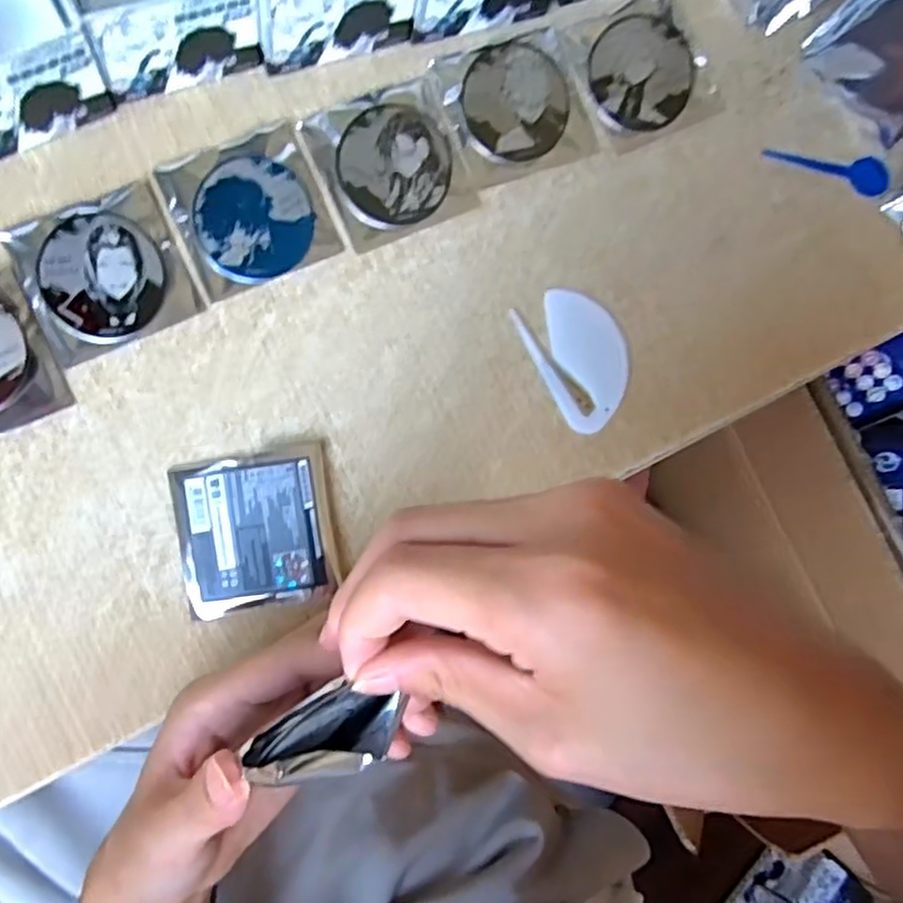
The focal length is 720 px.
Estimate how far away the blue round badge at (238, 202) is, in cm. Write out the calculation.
Edges: (181, 239), (317, 183)
True size ≈ 7.0 cm
Size in pixels = √((317 − 181)² + (239 − 183)²) = 147 px
Depth = focal length × true size ÷ size in pixels = 720 × 7.0 ÷ 147 = 34.3 cm
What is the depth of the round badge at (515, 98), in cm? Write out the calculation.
Edges: (487, 44), (537, 171)
True size ≈ 6.9 cm
Size in pixels = √((537 − 487)² + (171 − 44)²) = 136 px
Depth = focal length × true size ÷ size in pixels = 720 × 6.9 ÷ 136 = 36.5 cm
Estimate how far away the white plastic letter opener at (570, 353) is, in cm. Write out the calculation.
Edges: (547, 291), (614, 417)
True size ≈ 7.1 cm
Size in pixels = √((614 − 547)² + (417 − 291)²) = 143 px
Depth = focal length × true size ÷ size in pixels = 720 × 7.1 ÷ 143 = 35.7 cm
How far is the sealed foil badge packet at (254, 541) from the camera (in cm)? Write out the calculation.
Edges: (241, 456), (267, 604)
True size ≈ 6.9 cm
Size in pixels = √((267 − 241)² + (604 − 456)²) = 150 px
Depth = focal length × true size ÷ size in pixels = 720 × 6.9 ÷ 150 = 33.1 cm
